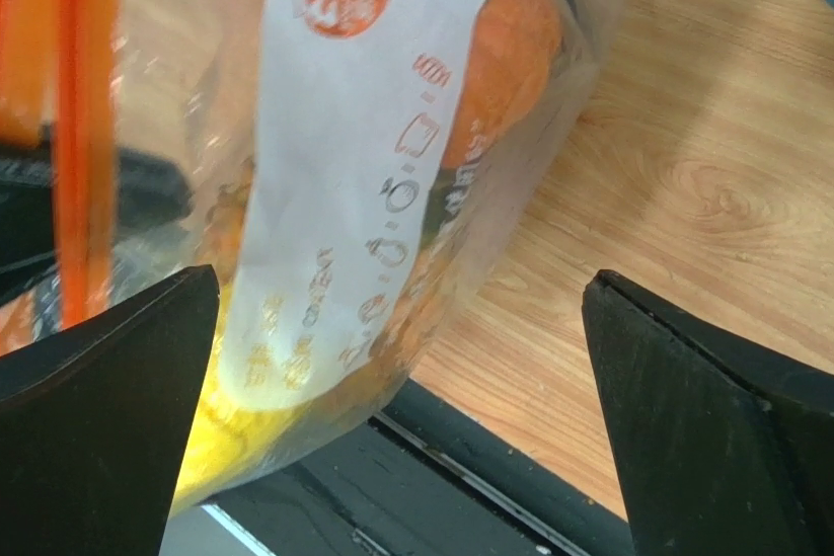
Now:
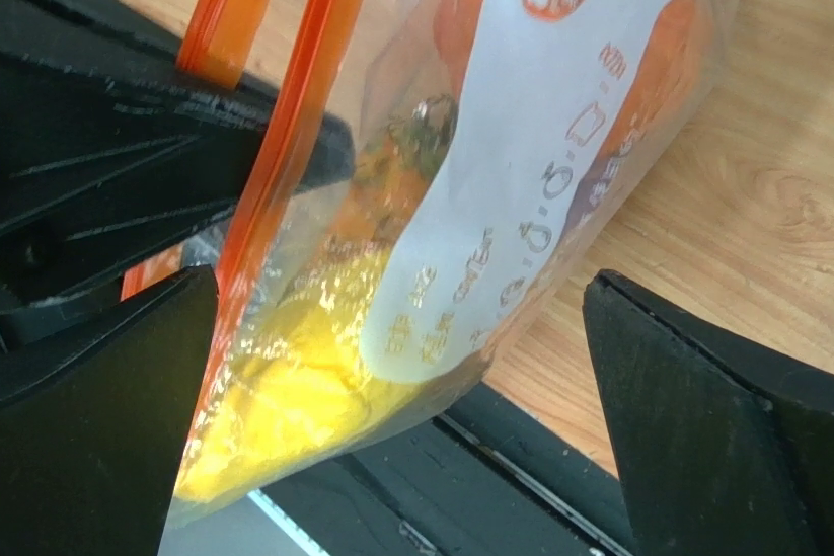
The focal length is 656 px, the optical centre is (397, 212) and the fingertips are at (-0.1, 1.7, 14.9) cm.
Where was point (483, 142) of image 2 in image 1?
[297, 166]
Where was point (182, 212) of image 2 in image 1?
[12, 267]
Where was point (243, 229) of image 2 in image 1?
[75, 277]
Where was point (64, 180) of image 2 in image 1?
out of view
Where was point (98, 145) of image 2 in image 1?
out of view
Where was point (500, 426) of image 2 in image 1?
[445, 429]
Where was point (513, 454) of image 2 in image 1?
[460, 455]
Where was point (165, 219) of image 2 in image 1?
out of view
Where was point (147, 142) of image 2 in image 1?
out of view
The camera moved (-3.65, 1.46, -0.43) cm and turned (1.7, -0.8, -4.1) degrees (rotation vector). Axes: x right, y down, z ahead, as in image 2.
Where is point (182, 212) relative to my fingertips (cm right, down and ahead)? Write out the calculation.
In image 1: (12, 267)
Lens distortion: small
With the camera's turn undone = (12, 267) rotated by (-1.7, 0.8, 4.1) degrees = (20, 259)
Disparity in x = 20 - 182 = -162 px
Pixels from centre = 20 - 397 = -377 px
Depth = (focal length · move right - pixels from centre · move ahead) / disparity = (656 · (-3.65) - (-377) · (-0.43)) / (-162) = (-2394.4 - 162.11) / (-162) = -2556.51 / (-162) = 15.8 cm
Right of the camera = (x - centre x) · depth / focal length = (182 - 397) · 15.8 / 656 = -5.2 cm
Down from the camera = (y - centre y) · depth / focal length = (212 - 212) · 15.8 / 656 = 0.0 cm
From the fingertips = (right, down, depth) - fingertips = (-5.2, 0.0, 15.8) - (-0.1, 1.7, 14.9) = (-5.1, -1.7, 0.9) cm
Would closing now pinch that exact spot? no
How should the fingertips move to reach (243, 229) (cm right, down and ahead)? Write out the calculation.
In image 1: (75, 277)
Lens distortion: small
With the camera's turn undone = (75, 277) rotated by (-1.7, 0.8, 4.1) degrees = (81, 273)
Disparity in x = 81 - 243 = -162 px
Pixels from centre = 81 - 397 = -316 px
Depth = (focal length · move right - pixels from centre · move ahead) / disparity = (656 · (-3.65) - (-316) · (-0.43)) / (-162) = (-2394.4 - 135.88) / (-162) = -2530.28 / (-162) = 15.6 cm
Right of the camera = (x - centre x) · depth / focal length = (243 - 397) · 15.6 / 656 = -3.7 cm
Down from the camera = (y - centre y) · depth / focal length = (229 - 212) · 15.6 / 656 = 0.4 cm
From the fingertips = (right, down, depth) - fingertips = (-3.7, 0.4, 15.6) - (-0.1, 1.7, 14.9) = (-3.6, -1.3, 0.7) cm
Would closing now pinch that exact spot? maybe
